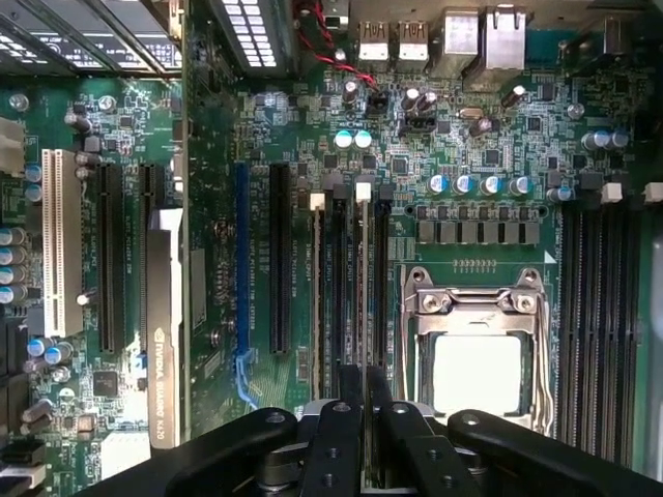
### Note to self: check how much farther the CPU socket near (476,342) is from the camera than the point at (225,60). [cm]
Looks like 3.1 cm.

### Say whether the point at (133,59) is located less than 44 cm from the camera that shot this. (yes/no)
Yes

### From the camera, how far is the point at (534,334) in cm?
Estimated at 19.9 cm.

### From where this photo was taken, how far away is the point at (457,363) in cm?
19.7 cm from the camera.

